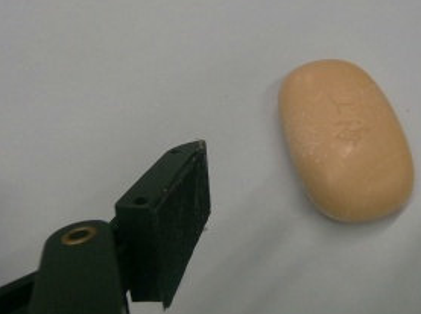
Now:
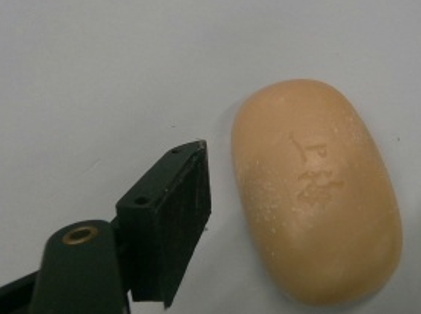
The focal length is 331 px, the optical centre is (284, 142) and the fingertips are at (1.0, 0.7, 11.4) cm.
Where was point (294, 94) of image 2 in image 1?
[328, 68]
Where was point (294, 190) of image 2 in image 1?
[332, 132]
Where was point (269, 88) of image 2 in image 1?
[306, 65]
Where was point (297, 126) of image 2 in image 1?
[332, 89]
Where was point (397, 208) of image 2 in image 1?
[409, 151]
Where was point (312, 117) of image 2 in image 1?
[343, 83]
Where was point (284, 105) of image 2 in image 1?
[321, 75]
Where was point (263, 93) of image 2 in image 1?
[301, 68]
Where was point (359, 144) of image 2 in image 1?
[380, 104]
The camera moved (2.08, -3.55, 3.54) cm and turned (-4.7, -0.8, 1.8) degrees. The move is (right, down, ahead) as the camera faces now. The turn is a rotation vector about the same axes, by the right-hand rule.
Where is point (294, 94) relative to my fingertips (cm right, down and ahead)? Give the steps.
Match in image 1: (328, 68)
Lens distortion: small
With the camera's turn undone = (328, 68) rotated by (4.7, 0.8, -1.8) degrees = (331, 37)
Shift in y = 37 − 94 = -57 px
Pixels from centre = 37 − 142 = -105 px
Depth = (focal length × move down − pixels from centre × move ahead) ÷ shift = (331 × (-3.55) − (-105) × 3.54) ÷ (-57) = (-1175.05 − (-371.7)) ÷ (-57) = -803.35 ÷ (-57) = 14.1 cm
Right of the camera = (x − centre x) × depth ÷ focal length = (294 − 284) × 14.1 ÷ 331 = 0.4 cm
Down from the camera = (y − centre y) × depth ÷ focal length = (94 − 142) × 14.1 ÷ 331 = -2.0 cm
Offset = (right, down, depth) − fingertips = (0.4, -2.0, 14.1) − (1.0, 0.7, 11.4) = (-0.6, -2.7, 2.7) cm
Is that point where the fingertips would close? no
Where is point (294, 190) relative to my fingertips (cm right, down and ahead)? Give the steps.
Match in image 1: (332, 132)
Lens distortion: small
With the camera's turn undone = (332, 132) rotated by (4.7, 0.8, -1.8) degrees = (336, 103)
Shift in y = 103 − 190 = -87 px
Pixels from centre = 103 − 142 = -39 px
Depth = (focal length × move down − pixels from centre × move ahead) ÷ shift = (331 × (-3.55) − (-39) × 3.54) ÷ (-87) = (-1175.05 − (-138.06)) ÷ (-87) = -1036.99 ÷ (-87) = 11.9 cm
Right of the camera = (x − centre x) × depth ÷ focal length = (294 − 284) × 11.9 ÷ 331 = 0.4 cm
Down from the camera = (y − centre y) × depth ÷ focal length = (190 − 142) × 11.9 ÷ 331 = 1.7 cm
Offset = (right, down, depth) − fingertips = (0.4, 1.7, 11.9) − (1.0, 0.7, 11.4) = (-0.6, 1.0, 0.5) cm
Is that point where the fingertips would close? maybe
